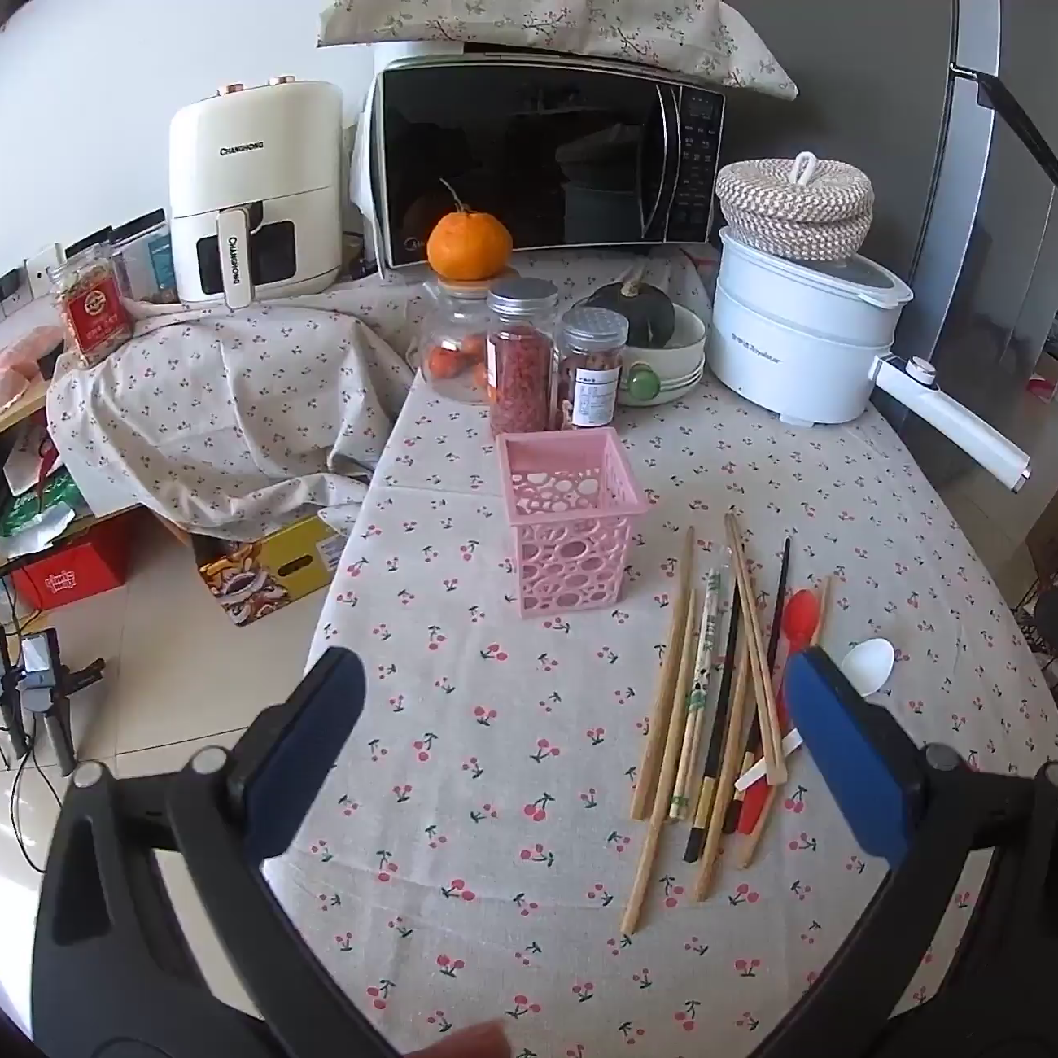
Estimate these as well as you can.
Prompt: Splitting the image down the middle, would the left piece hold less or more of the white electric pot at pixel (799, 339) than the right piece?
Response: less

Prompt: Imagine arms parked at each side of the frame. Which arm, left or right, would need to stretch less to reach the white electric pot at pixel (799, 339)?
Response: right

